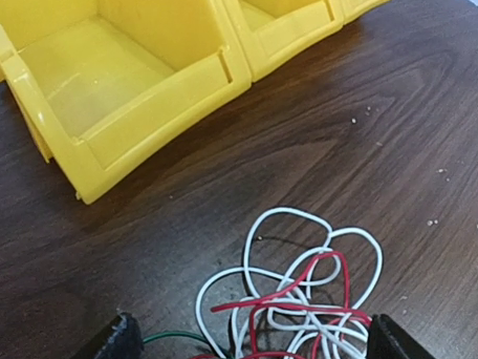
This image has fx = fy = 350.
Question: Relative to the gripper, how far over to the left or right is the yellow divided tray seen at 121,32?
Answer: Left by 4.2 inches.

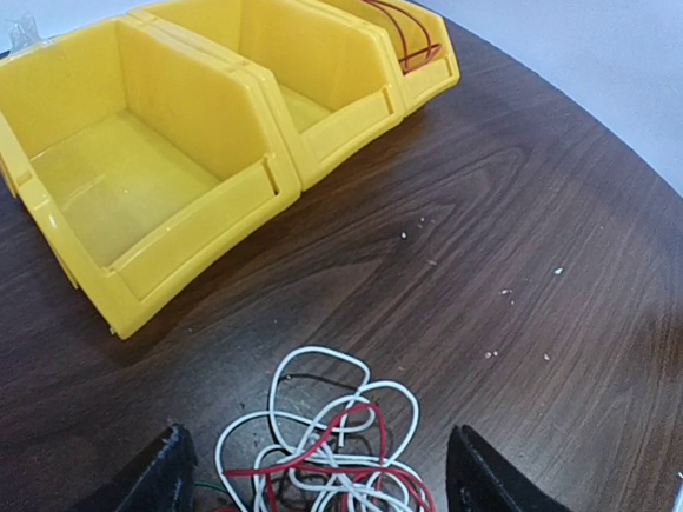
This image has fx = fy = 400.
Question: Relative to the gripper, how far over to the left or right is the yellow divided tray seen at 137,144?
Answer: Left by 5.0 inches.

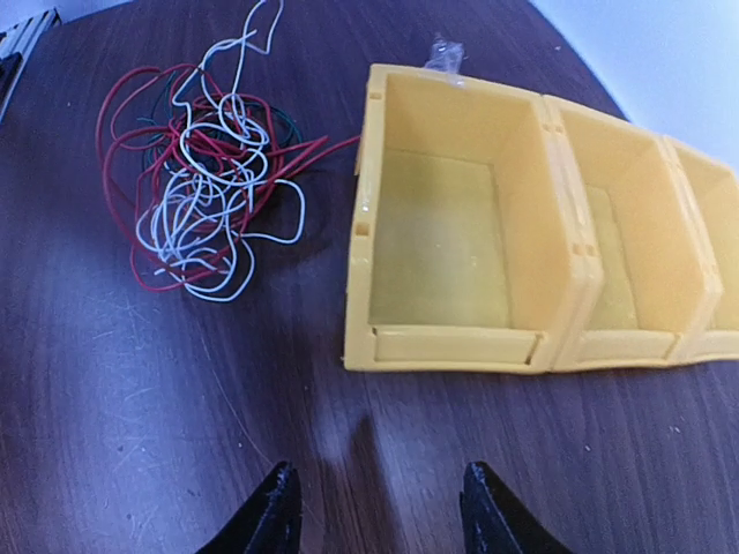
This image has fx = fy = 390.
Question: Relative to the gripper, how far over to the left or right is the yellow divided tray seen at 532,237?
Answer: Right by 3.8 inches.

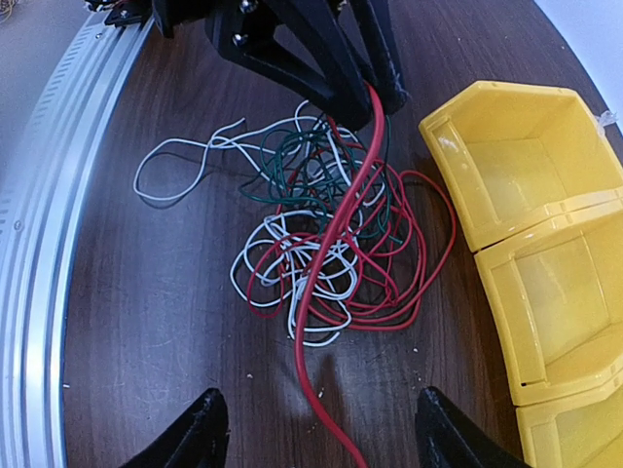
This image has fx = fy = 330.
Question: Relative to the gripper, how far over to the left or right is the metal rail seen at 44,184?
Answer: Left by 10.6 inches.

